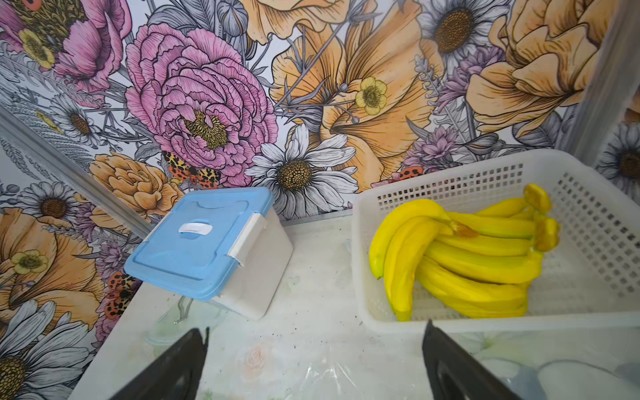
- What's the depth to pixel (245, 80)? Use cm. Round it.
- approximately 45 centimetres
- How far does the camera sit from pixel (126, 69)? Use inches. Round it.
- approximately 18 inches
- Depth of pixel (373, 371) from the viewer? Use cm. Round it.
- approximately 36 centimetres
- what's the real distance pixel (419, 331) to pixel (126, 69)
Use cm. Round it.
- approximately 69 centimetres
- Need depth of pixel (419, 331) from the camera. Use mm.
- approximately 279 millimetres
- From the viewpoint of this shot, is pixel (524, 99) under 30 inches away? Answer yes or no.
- yes
